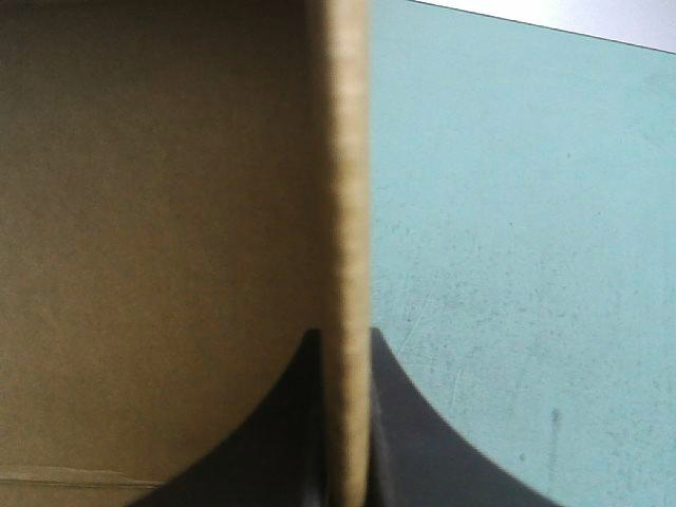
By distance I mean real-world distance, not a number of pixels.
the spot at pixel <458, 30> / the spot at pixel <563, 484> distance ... 39 centimetres.
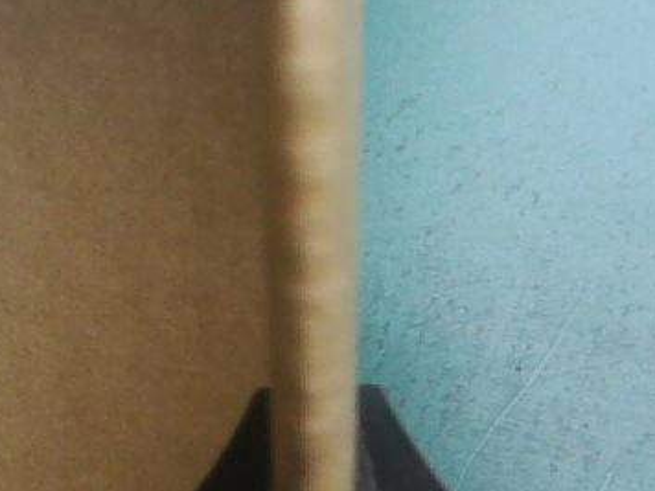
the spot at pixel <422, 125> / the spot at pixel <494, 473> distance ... 15 centimetres.
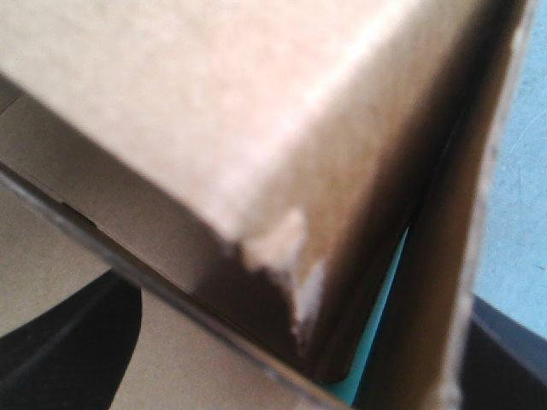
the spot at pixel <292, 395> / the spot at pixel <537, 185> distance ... 17 centimetres.
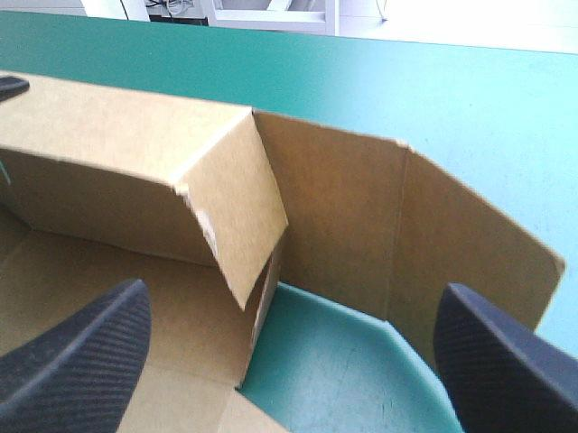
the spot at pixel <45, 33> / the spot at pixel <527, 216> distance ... 79 centimetres.
